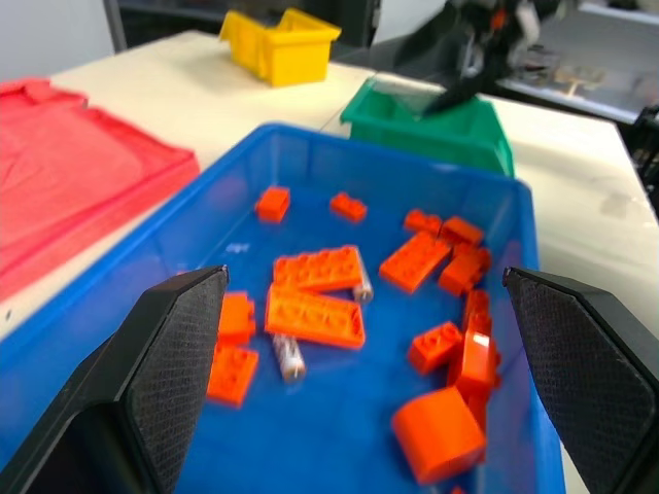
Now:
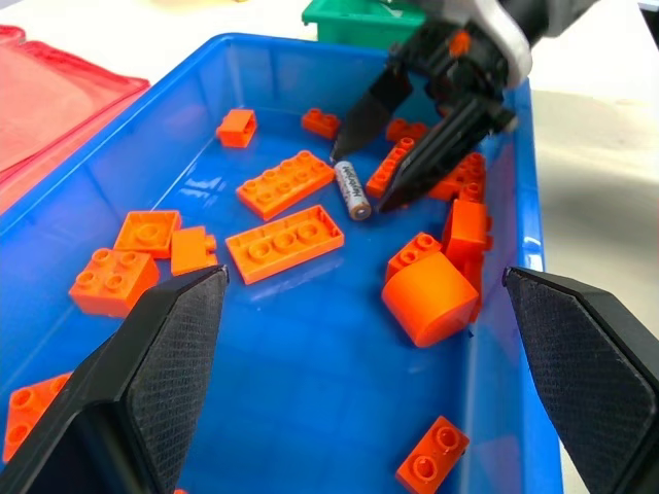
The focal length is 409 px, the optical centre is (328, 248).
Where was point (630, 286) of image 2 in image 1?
hidden
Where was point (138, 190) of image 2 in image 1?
[187, 254]
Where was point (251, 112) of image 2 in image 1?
[287, 192]
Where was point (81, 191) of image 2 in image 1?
[146, 253]
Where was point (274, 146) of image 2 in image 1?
[304, 223]
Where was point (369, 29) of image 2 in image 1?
[395, 133]
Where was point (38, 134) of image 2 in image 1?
[93, 191]
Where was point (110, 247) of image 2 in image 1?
hidden
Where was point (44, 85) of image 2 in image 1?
[101, 147]
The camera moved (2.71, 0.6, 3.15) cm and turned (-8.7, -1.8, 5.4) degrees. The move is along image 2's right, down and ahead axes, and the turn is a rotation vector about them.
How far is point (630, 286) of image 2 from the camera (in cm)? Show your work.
In image 1: hidden, so can't triangulate
Depth ≈ 23.1 cm
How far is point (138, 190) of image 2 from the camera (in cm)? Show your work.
In image 1: (187, 254)
Lens distortion: small
Without the rotation = (187, 254) rotated by (8.7, 1.8, -5.4) degrees = (199, 205)
Parallax in x = 199 − 138 = 61 px
Pixels from centre = 199 − 328 = -129 px
Depth = (focal length × move right − pixels from centre × move ahead) ÷ parallax = (409 × 2.71 − (-129) × 3.15) ÷ 61 = (1108.39 − (-406.35)) ÷ 61 = 1514.74 ÷ 61 = 24.8 cm
